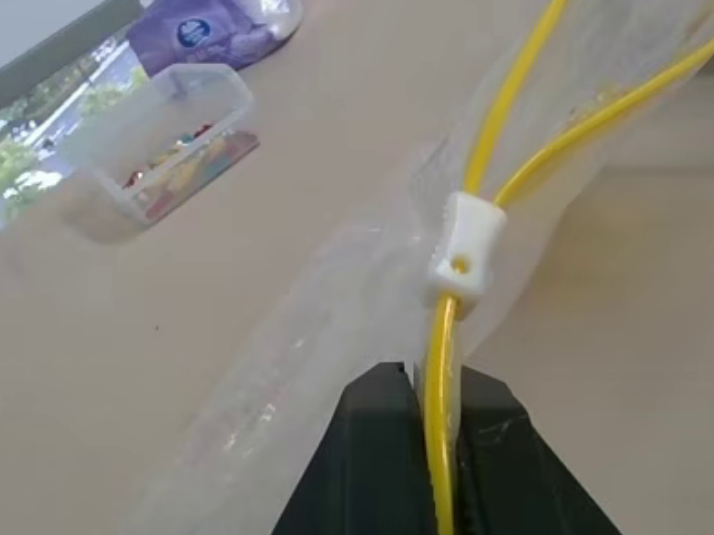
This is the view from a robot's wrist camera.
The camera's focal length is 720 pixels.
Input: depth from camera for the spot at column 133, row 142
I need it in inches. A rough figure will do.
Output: The depth is 18 in.
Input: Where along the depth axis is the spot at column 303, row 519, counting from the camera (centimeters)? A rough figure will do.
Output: The depth is 7 cm.
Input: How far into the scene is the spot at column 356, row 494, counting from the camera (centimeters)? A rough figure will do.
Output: About 7 cm.
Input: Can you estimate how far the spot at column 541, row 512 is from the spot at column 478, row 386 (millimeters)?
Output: I get 17 mm.
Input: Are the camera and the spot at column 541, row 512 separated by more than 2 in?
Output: yes
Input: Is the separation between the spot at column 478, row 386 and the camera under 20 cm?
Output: yes
